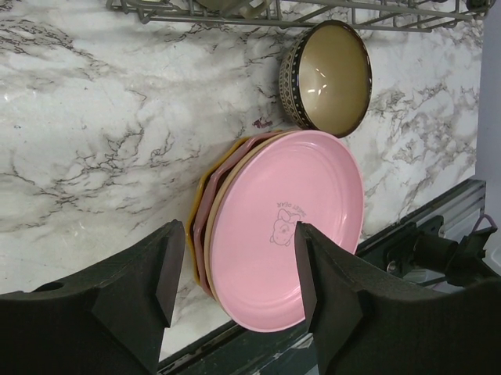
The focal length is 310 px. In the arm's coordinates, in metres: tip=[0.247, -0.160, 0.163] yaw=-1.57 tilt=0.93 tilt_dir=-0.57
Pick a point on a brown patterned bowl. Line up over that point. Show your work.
Brown patterned bowl: at (326, 73)
Where the gripper would land: (146, 194)
Gap right in the image ≈ 0.199 m
Gap up in the image ≈ 0.125 m
Image right, in the arm's axes = (cos(yaw), sin(yaw)) = (cos(-1.57), sin(-1.57)) = (0.001, -1.000)
Image up, in the arm's axes = (-sin(yaw), cos(yaw)) = (1.000, 0.001)
Move = gap right * image right + gap up * image up = 0.199 * (0.001, -1.000) + 0.125 * (1.000, 0.001) = (0.125, -0.199) m
Goal = tip + move = (0.247, -0.160) + (0.125, -0.199) = (0.372, -0.359) m
Length of the move = sqrt(0.125^2 + (-0.199)^2) = 0.235 m
Lined up before the move (within 0.02 m)? 0.235 >= 0.02, so no
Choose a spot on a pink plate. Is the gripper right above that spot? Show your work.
Pink plate: at (305, 179)
Where the gripper would land: (146, 194)
Gap right in the image ≈ 0.145 m
Gap up in the image ≈ 0.009 m
Image right, in the arm's axes = (cos(yaw), sin(yaw)) = (cos(-1.57), sin(-1.57)) = (0.001, -1.000)
Image up, in the arm's axes = (-sin(yaw), cos(yaw)) = (1.000, 0.001)
Move = gap right * image right + gap up * image up = 0.145 * (0.001, -1.000) + 0.009 * (1.000, 0.001) = (0.009, -0.145) m
Goal = tip + move = (0.247, -0.160) + (0.009, -0.145) = (0.256, -0.305) m
Length of the move = sqrt(0.009^2 + (-0.145)^2) = 0.145 m
Lined up (within 0.02 m)? 0.145 >= 0.02, so no
